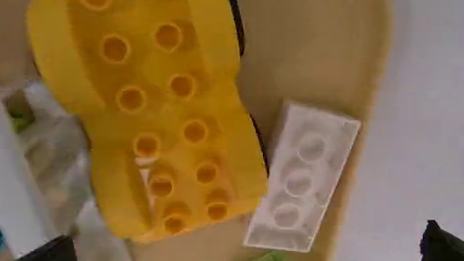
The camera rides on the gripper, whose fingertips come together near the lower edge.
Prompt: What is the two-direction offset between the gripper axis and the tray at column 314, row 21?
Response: It's 2.6 centimeters to the right and 4.7 centimeters up in the gripper's frame.

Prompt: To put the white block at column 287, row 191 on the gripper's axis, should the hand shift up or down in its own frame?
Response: Move the gripper down.

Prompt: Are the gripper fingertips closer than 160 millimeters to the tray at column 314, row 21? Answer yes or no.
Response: yes

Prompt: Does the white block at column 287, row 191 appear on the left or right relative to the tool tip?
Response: The answer is right.

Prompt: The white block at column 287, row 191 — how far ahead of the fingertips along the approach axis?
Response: 5.4 centimeters.

